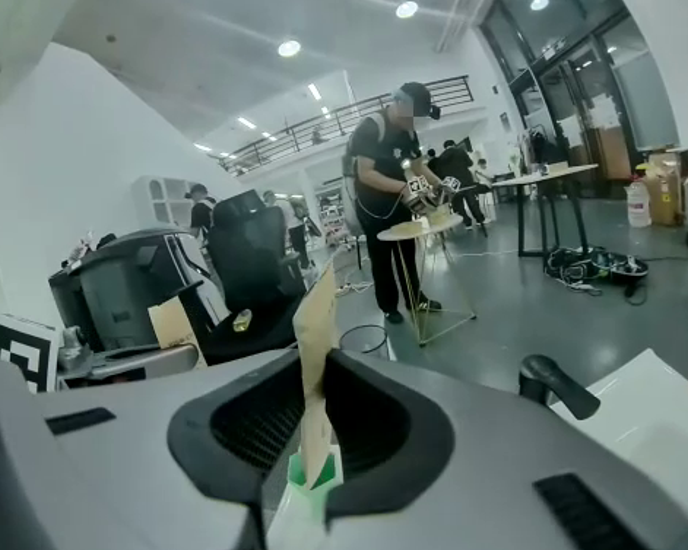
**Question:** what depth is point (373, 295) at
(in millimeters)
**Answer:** 2195

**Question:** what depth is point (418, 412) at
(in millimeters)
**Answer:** 72

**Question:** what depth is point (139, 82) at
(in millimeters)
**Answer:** 2714

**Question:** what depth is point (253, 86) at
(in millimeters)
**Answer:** 4286

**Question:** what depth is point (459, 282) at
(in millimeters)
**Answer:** 1901

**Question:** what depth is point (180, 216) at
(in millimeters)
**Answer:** 2221

